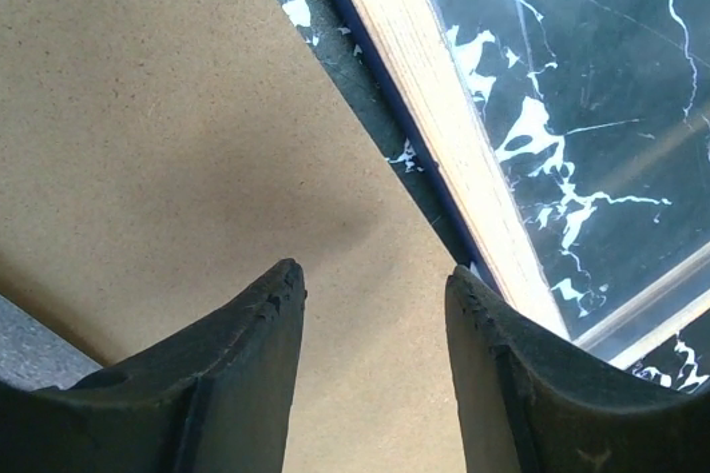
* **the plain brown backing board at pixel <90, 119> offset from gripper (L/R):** Left: 6.1 centimetres
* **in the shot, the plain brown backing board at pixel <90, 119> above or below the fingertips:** Above
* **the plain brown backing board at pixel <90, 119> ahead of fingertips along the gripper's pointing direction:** 1.2 centimetres
